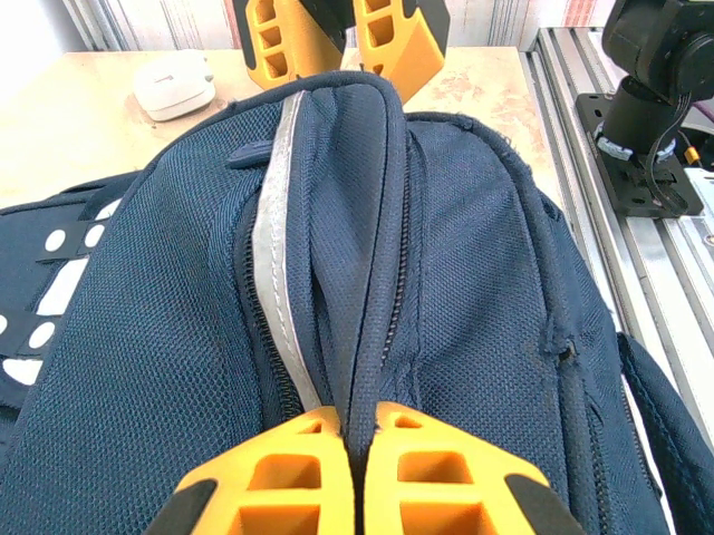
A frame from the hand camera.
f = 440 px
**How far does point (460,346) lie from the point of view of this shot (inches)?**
4.1

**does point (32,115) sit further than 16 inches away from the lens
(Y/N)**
Y

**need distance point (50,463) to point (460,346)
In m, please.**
0.119

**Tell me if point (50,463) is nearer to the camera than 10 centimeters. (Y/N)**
N

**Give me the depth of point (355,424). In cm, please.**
7.7

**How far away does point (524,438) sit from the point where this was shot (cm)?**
9.5

